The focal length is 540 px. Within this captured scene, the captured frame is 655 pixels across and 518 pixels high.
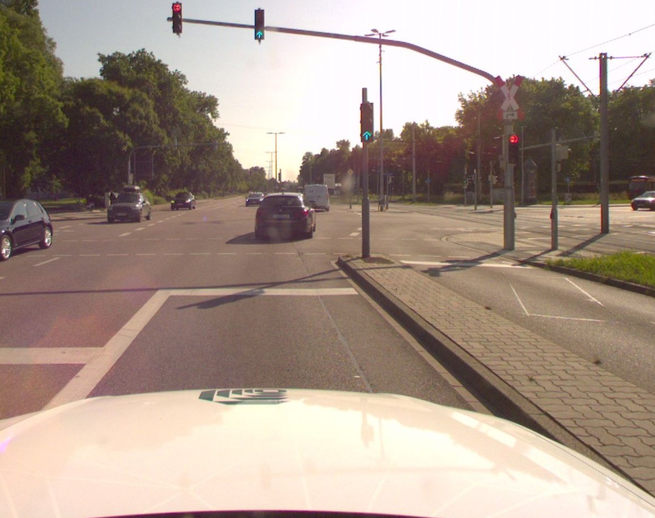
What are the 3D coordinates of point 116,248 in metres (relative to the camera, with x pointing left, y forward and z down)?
(5.75, 13.81, -0.23)

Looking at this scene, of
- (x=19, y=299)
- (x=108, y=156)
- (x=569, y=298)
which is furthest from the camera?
(x=108, y=156)

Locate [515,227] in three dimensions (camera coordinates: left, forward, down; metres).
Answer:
(-8.19, 26.17, -1.54)

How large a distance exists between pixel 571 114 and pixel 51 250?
83241mm

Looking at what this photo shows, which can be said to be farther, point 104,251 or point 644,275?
point 104,251

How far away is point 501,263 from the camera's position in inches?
493

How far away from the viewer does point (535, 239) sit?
19818 millimetres

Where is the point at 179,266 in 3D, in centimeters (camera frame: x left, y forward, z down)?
(304, 1058, 16)

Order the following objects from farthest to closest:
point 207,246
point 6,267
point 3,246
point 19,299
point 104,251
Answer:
point 207,246 > point 104,251 > point 3,246 > point 6,267 > point 19,299

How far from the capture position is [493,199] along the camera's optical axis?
66.7 metres

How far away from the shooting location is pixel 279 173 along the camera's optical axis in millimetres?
50362

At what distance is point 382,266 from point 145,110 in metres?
41.2

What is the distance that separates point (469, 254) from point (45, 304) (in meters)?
10.5

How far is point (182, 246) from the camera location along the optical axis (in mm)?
14213

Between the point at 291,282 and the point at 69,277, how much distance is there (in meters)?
3.97

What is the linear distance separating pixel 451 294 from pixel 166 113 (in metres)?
49.1

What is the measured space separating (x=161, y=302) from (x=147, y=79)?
152 ft

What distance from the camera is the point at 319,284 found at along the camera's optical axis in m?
8.83

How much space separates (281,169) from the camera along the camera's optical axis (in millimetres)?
50215

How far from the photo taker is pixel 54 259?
11.4 metres

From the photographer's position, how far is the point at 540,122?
81681 millimetres

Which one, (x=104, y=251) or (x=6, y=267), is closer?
(x=6, y=267)

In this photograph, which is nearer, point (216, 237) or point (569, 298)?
point (569, 298)
